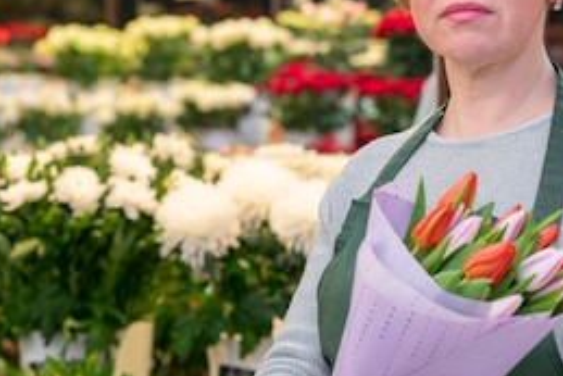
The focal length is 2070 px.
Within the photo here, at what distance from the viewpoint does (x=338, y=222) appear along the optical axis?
218cm

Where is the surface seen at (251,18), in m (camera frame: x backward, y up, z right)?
(-4.78, 0.39, -0.07)

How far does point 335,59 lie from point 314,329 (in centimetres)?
254

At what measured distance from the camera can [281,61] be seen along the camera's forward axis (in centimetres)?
471

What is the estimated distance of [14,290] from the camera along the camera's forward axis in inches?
148

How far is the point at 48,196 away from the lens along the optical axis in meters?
3.68

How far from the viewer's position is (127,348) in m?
3.87

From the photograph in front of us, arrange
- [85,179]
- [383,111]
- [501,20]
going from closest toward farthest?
[501,20], [85,179], [383,111]

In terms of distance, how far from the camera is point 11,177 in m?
3.73

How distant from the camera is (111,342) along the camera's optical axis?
3.72m

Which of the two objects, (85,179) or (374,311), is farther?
(85,179)

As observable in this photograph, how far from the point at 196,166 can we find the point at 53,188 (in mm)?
437

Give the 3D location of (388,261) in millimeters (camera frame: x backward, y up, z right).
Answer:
(-1680, -60, 86)

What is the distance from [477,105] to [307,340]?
295mm

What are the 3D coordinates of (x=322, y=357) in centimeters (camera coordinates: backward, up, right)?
(-212, -17, 4)

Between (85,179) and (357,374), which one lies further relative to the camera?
(85,179)

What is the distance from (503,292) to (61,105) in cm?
327

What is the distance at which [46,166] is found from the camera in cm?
373

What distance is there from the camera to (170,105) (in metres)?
4.82

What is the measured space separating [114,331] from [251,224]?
33 centimetres

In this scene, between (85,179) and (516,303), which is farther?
(85,179)

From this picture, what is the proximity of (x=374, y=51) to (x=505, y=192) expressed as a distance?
8.54 feet

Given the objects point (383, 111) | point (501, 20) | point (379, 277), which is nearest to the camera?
point (379, 277)
